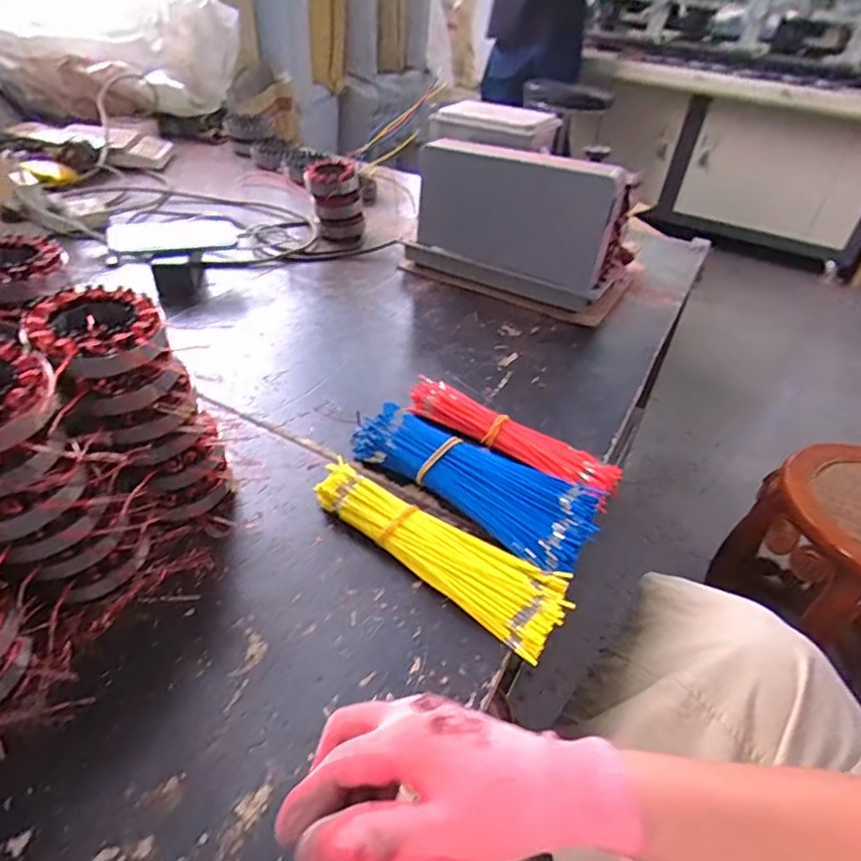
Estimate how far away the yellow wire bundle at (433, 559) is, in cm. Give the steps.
Endpoints: (326, 475), (558, 625)
Physical size ≈ 24.1 cm
Size in pixels = √((558 − 326)² + (625 − 475)²) = 276 px
Focal length ≈ 570 px
Depth = focal length × physical size ÷ size in pixels = 570 × 24.1 ÷ 276 = 49.8 cm
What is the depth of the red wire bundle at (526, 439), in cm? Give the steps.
Endpoints: (413, 386), (616, 491)
Physical size ≈ 24.8 cm
Size in pixels = √((616 − 413)² + (491 − 386)²) = 229 px
Depth = focal length × physical size ÷ size in pixels = 570 × 24.8 ÷ 229 = 61.7 cm
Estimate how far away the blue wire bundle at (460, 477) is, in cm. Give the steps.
Endpoints: (353, 432), (591, 538)
Physical size ≈ 25.4 cm
Size in pixels = √((591 − 353)² + (538 − 432)²) = 261 px
Depth = focal length × physical size ÷ size in pixels = 570 × 25.4 ÷ 261 = 55.5 cm
